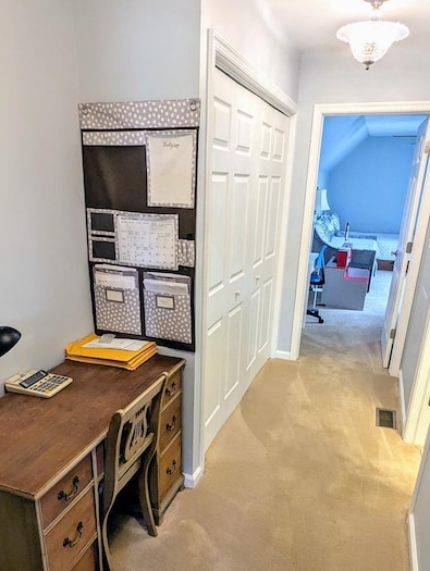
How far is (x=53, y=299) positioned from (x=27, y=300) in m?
0.15

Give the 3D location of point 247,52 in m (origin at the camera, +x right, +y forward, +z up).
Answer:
(0.16, 2.28, 1.10)

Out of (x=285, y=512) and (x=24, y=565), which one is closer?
(x=24, y=565)

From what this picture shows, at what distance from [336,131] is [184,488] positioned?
5305mm

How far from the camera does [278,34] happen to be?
279 cm

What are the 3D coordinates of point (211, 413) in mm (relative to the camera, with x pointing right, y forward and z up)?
(-19, 2430, -760)

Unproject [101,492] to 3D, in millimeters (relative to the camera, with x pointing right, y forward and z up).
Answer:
(-402, 1423, -734)

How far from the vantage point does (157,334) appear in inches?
79.6

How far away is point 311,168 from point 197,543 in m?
2.81

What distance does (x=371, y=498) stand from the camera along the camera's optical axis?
2.08 meters

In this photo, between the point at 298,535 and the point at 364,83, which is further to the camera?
the point at 364,83

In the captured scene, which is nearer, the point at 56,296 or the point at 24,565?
the point at 24,565

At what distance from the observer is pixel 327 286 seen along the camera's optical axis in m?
5.53

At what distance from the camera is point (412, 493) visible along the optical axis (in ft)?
6.94

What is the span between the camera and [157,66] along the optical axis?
71.3 inches

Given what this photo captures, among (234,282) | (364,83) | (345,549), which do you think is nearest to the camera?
(345,549)

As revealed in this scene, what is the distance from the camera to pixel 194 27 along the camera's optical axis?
1743 mm

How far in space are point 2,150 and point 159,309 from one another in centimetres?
85

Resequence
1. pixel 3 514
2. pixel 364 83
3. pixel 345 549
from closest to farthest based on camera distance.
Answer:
1. pixel 3 514
2. pixel 345 549
3. pixel 364 83

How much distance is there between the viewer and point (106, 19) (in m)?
1.85

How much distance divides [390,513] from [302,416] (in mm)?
950

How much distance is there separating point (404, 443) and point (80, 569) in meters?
2.07

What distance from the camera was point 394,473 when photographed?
89.9 inches
